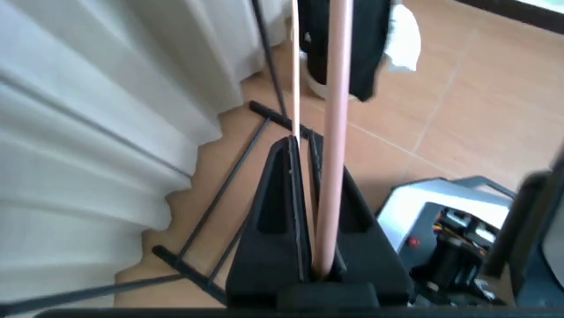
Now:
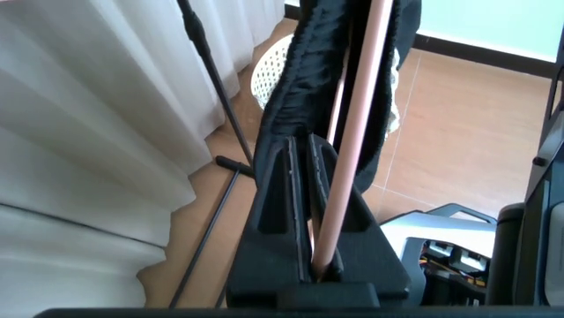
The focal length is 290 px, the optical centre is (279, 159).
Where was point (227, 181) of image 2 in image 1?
[258, 126]
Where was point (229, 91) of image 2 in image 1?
[273, 37]
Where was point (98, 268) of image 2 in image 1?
[135, 186]
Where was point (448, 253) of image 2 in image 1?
[465, 224]
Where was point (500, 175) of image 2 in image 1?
[542, 157]
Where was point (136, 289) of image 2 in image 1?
[163, 209]
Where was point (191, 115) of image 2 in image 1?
[230, 56]
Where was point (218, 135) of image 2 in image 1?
[254, 81]
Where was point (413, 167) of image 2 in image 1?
[448, 137]
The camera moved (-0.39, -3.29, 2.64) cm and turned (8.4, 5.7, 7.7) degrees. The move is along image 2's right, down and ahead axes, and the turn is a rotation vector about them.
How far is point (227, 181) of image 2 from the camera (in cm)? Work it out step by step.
Match in image 1: (258, 126)
Lens distortion: small
Corrected for the turn = (258, 126) rotated by (-8.4, -5.7, -7.7) degrees = (227, 174)
Shift in y = 174 - 181 = -7 px, too small to triangulate
Depth by eye: about 131.3 cm
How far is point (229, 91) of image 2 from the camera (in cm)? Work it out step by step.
Match in image 1: (273, 37)
Lens distortion: small
Corrected for the turn = (273, 37) rotated by (-8.4, -5.7, -7.7) degrees = (232, 87)
Shift in y = 87 - 91 = -4 px, too small to triangulate
Depth by eye: about 138.2 cm
